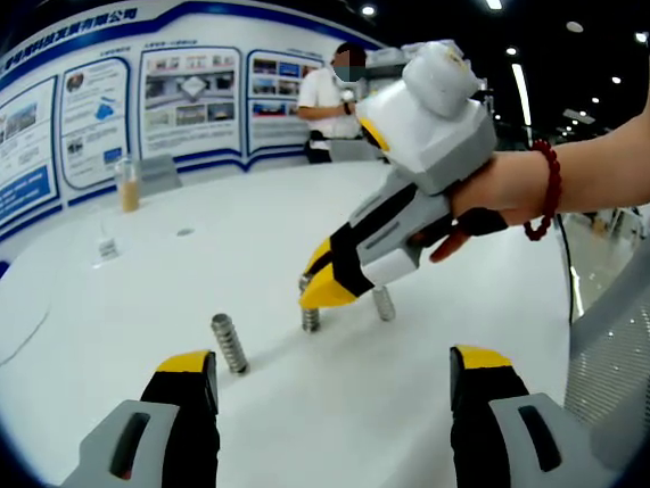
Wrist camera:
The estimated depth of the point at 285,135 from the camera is 2.35 metres.
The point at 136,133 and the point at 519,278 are 2.31 metres apart.
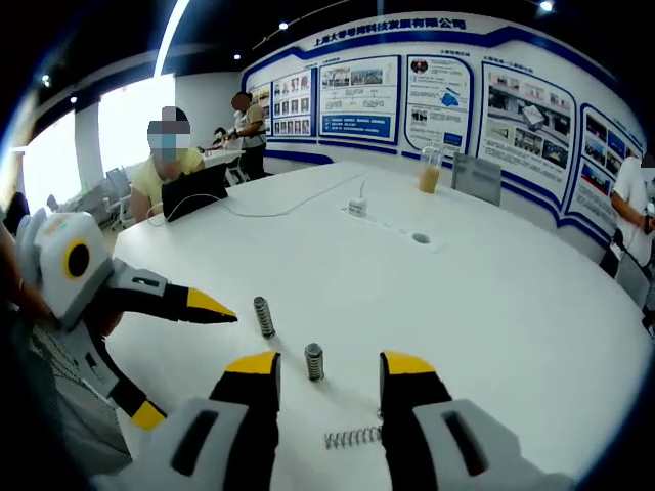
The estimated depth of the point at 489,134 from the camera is 1.28 metres.
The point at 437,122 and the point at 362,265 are 2.00 metres apart.
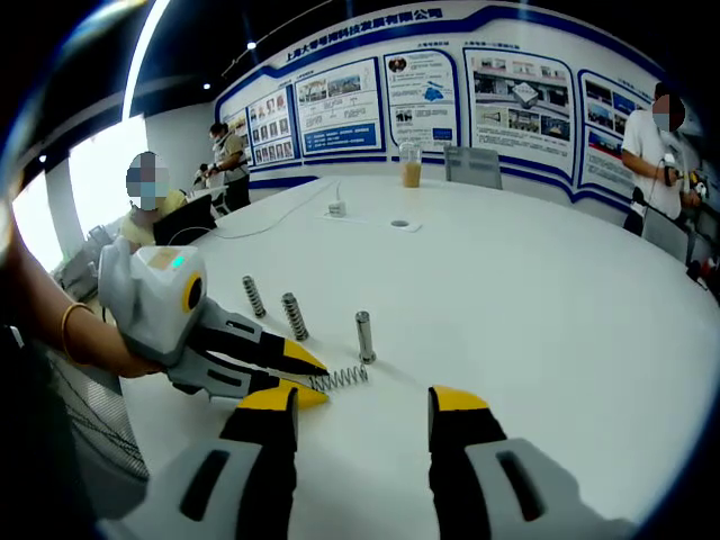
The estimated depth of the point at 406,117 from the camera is 1.81 metres.
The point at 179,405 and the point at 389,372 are 0.23 metres apart.
